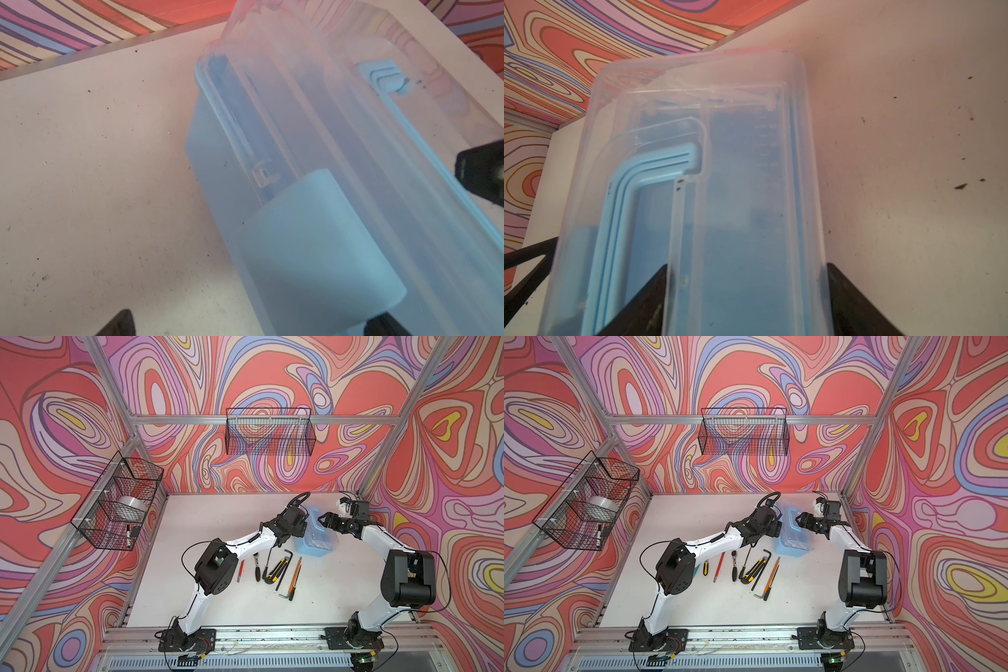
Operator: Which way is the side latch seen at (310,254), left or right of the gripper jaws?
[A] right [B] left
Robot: [A]
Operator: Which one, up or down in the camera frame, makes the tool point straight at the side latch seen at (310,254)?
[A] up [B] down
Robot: [A]
